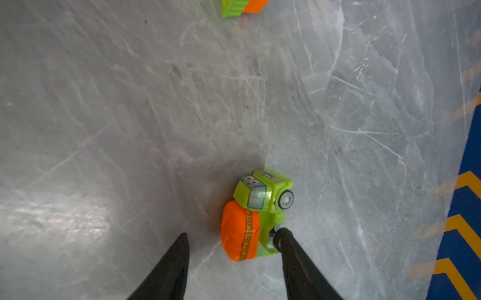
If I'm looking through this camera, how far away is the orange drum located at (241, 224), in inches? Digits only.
3.6
